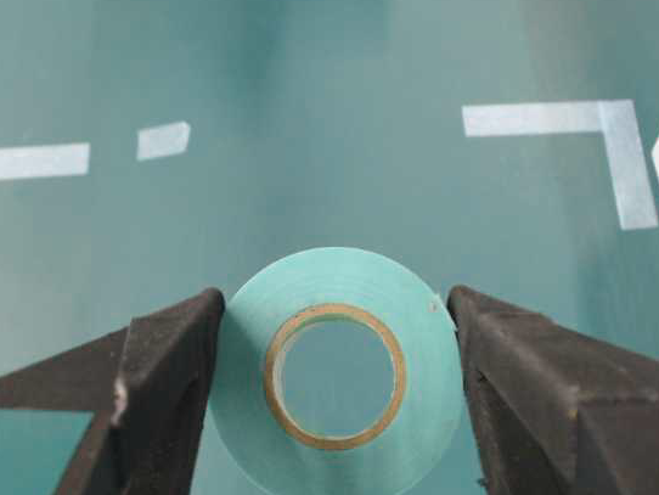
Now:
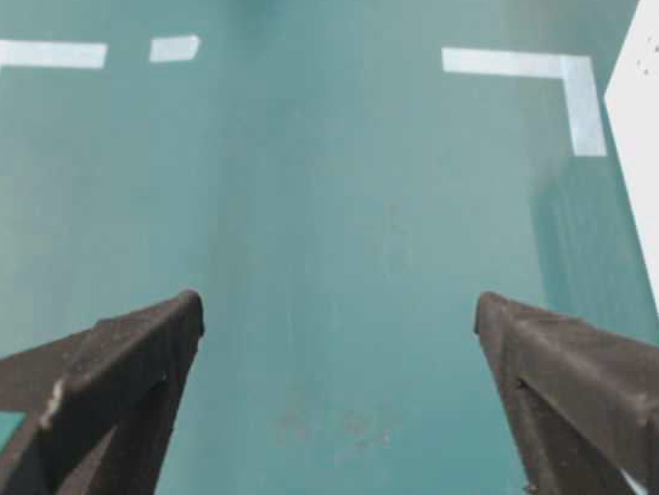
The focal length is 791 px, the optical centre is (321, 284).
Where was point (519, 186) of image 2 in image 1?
[561, 275]
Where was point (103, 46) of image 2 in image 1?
[86, 145]
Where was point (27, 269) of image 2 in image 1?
hidden
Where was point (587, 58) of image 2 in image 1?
[629, 104]
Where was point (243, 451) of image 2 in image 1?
out of view
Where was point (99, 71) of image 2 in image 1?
[83, 175]
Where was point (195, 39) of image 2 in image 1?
[185, 126]
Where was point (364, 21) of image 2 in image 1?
[371, 81]
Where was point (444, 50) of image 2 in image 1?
[464, 110]
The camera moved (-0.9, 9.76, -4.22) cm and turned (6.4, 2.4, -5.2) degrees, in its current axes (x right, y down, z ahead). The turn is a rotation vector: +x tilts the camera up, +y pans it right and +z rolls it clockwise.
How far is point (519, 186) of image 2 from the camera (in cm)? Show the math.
Same point in image 1: (561, 275)
Lens distortion: small
With the camera's turn undone = (561, 275) rotated by (-6.4, -2.4, 5.2) degrees = (523, 383)
Parallax in y = 383 − 186 = 197 px
Pixels from centre = 383 − 284 = 99 px
Depth = (focal length × move down − pixels from centre × move ahead) / parallax = (791 × 9.76 − 99 × (-4.22)) / 197 = (7720.16 − (-417.78)) / 197 = 8137.94 / 197 = 41.3 cm
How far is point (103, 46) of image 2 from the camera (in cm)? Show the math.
Same point in image 1: (86, 145)
Lens distortion: small
With the camera's turn undone = (86, 145) rotated by (-6.4, -2.4, 5.2) degrees = (63, 211)
Parallax in y = 211 − 46 = 165 px
Pixels from centre = 211 − 284 = -73 px
Depth = (focal length × move down − pixels from centre × move ahead) / parallax = (791 × 9.76 − (-73) × (-4.22)) / 165 = (7720.16 − 308.06) / 165 = 7412.1 / 165 = 44.9 cm
